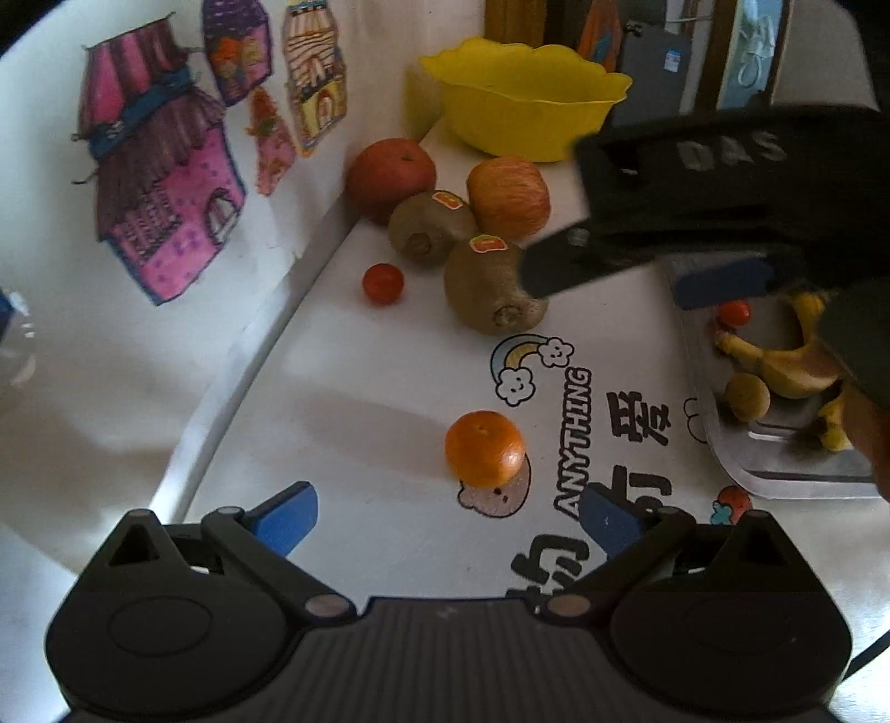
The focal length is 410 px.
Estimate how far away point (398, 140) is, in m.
0.284
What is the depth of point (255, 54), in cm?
13.7
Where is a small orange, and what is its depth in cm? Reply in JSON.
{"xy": [485, 448], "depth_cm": 16.5}
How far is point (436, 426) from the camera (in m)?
0.199
